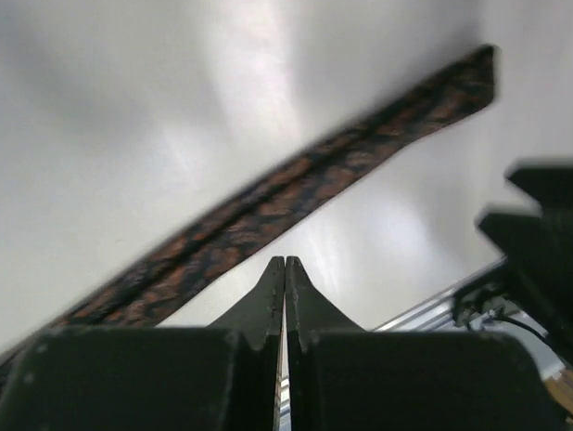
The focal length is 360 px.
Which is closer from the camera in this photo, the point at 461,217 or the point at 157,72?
the point at 157,72

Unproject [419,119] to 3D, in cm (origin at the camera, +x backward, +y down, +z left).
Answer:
(-23.9, -6.3, -8.8)

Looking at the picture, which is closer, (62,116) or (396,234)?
(62,116)

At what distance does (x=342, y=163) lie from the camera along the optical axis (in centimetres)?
23.4

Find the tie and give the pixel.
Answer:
[268,203]

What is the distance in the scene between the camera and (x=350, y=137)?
0.762 feet

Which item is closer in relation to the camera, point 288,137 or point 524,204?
point 288,137

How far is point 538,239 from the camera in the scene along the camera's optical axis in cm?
16.3

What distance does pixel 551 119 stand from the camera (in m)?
0.31

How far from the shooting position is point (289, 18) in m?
0.18

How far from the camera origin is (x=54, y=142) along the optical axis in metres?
0.17

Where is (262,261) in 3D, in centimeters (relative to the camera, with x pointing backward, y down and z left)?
(-26.9, 3.4, 1.8)

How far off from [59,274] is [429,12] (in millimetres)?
266

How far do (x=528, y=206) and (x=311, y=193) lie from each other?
26.9 centimetres

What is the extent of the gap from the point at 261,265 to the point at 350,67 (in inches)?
5.82

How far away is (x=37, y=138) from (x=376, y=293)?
0.30 m

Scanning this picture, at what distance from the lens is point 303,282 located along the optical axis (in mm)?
111

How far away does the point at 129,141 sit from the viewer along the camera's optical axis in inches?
7.34
